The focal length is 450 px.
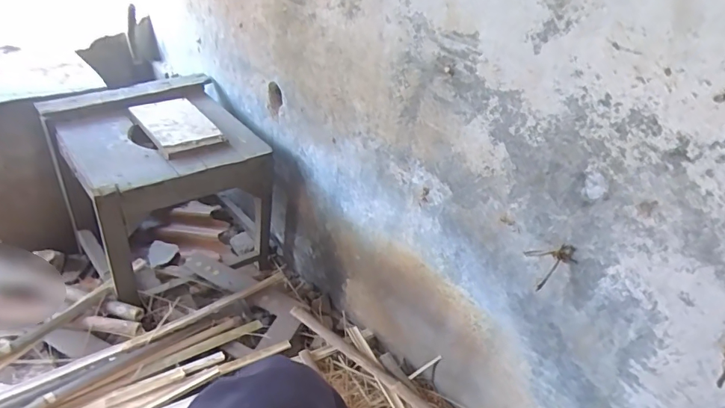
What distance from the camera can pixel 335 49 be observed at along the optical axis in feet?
3.19

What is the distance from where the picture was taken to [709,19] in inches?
19.54

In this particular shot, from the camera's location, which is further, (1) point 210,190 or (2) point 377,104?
(1) point 210,190

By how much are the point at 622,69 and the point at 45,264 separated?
1495 millimetres

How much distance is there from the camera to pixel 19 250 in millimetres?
1308

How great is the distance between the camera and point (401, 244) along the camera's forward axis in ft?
3.30

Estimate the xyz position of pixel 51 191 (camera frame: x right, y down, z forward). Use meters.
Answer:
(-0.828, -0.033, 1.197)

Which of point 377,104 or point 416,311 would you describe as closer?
point 377,104

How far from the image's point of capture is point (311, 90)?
3.540 feet

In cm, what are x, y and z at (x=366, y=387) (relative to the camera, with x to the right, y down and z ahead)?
(1.0, 44.3, 108.5)

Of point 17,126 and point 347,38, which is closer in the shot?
point 347,38

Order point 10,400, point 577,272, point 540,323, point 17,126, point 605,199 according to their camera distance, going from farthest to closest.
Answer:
1. point 17,126
2. point 10,400
3. point 540,323
4. point 577,272
5. point 605,199

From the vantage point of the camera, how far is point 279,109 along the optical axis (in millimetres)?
1187

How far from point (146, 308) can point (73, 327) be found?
0.17 metres

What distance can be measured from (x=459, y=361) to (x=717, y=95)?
2.344 feet

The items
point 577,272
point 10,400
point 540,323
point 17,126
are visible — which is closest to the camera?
point 577,272

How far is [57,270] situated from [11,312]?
228 millimetres

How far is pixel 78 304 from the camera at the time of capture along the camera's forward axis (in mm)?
1108

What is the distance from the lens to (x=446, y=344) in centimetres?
102.1

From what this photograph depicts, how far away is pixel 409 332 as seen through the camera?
1.12 m

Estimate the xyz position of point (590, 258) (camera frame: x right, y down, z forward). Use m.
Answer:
(0.353, 0.084, 0.697)

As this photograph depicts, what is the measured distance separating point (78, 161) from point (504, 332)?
1.03m

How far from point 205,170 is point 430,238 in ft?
1.79
